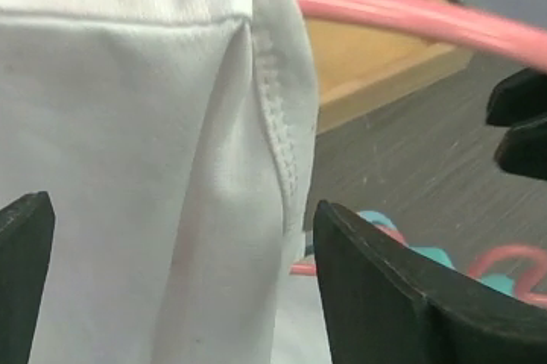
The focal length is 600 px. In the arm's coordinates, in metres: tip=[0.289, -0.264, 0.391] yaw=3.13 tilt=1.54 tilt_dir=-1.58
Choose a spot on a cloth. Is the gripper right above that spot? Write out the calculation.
Cloth: pixel (140, 93)
Where the gripper would land: (181, 211)
Offset right in the image ≈ -0.010 m
Offset up in the image ≈ 0.014 m
Image right, in the arm's axes = (cos(yaw), sin(yaw)) = (cos(3.13), sin(3.13)) = (-1.000, 0.012)
Image up, in the arm's axes = (-sin(yaw), cos(yaw)) = (-0.012, -1.000)
Move = offset right * image right + offset up * image up = -0.010 * (-1.000, 0.012) + 0.014 * (-0.012, -1.000) = (0.010, -0.014) m
New position = tip + move = (0.289, -0.264) + (0.010, -0.014) = (0.299, -0.278) m
Length of the move = sqrt(0.010^2 + (-0.014)^2) = 0.017 m
Lined up (within 0.02 m)? 0.017 < 0.02, so yes
